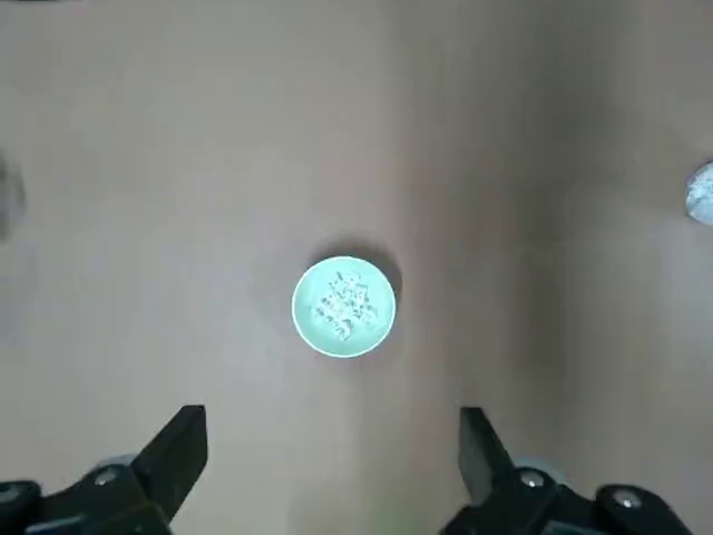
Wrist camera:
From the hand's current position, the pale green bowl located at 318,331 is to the left.
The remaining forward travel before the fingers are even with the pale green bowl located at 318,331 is 0.430 meters.
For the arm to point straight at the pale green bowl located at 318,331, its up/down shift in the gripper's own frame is 0.084 meters down.
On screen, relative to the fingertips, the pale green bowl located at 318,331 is higher.
